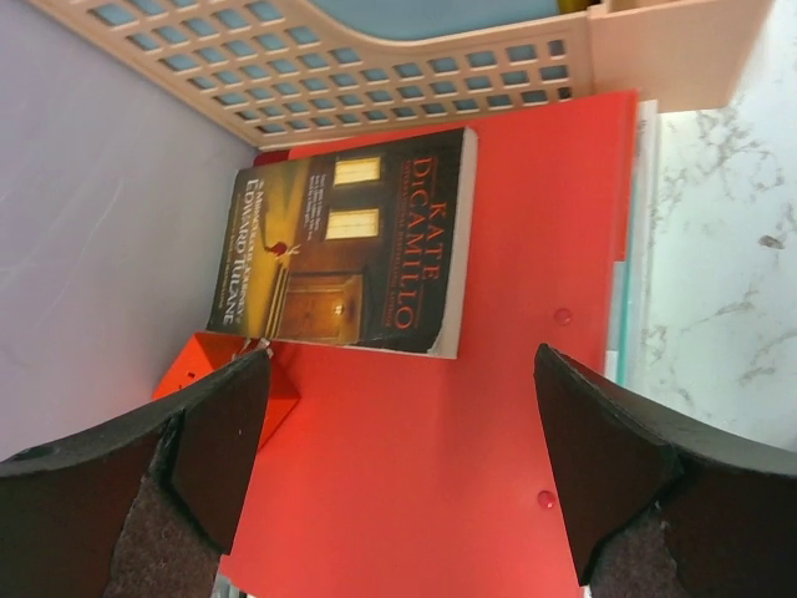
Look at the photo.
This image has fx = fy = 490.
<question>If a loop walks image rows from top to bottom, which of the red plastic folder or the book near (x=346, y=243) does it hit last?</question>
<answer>The red plastic folder.</answer>
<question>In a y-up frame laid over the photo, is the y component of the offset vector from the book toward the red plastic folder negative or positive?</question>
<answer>Negative.</answer>
